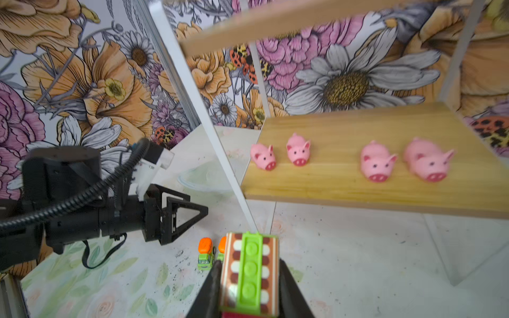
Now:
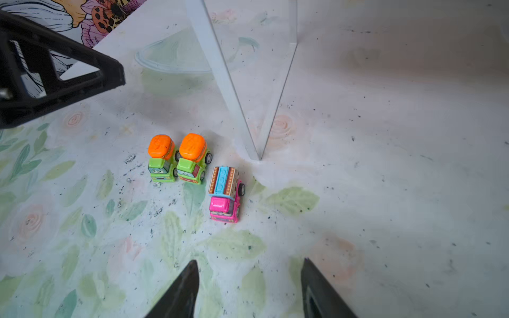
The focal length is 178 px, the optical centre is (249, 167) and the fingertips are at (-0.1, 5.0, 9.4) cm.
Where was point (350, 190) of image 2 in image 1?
[321, 267]
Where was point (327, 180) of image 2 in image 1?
[307, 261]
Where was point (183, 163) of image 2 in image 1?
[220, 255]
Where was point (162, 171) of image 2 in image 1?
[206, 261]
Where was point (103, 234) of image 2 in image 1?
[162, 312]
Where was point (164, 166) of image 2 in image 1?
[208, 258]
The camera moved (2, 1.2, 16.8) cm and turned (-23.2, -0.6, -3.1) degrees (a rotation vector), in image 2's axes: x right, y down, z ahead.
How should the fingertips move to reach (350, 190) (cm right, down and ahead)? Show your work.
In image 1: (321, 267)
Lens distortion: small
Corrected for the turn = (321, 267) rotated by (23.2, 0.6, 3.1) degrees = (311, 190)
Disparity in x = 311 - 350 = -39 px
Pixels from centre = 311 - 249 = 62 px
Depth = (focal length * move right - pixels from centre * move ahead) / disparity = (178 * 2 - 62 * 16.8) / (-39) = (356 - 1041.6) / (-39) = -685.6 / (-39) = 17.6 cm
Right of the camera ~ 10.0 cm
Down from the camera ~ 2.0 cm
Offset = (right, down, depth) - fingertips = (10.0, 2.0, 17.6) - (-0.1, 5.0, 9.4) = (10.1, -3.0, 8.2) cm
If I closed now, would that point be between the fingertips? no
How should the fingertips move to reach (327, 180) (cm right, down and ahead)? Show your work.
In image 1: (307, 261)
Lens distortion: small, but non-square pixels can throw off triangulation
Depth by eye ~ 18.8 cm
Right of the camera ~ 8.2 cm
Down from the camera ~ 1.2 cm
Offset = (right, down, depth) - fingertips = (8.2, 1.2, 18.8) - (-0.1, 5.0, 9.4) = (8.3, -3.8, 9.4) cm
If I closed now, would that point be between the fingertips? no
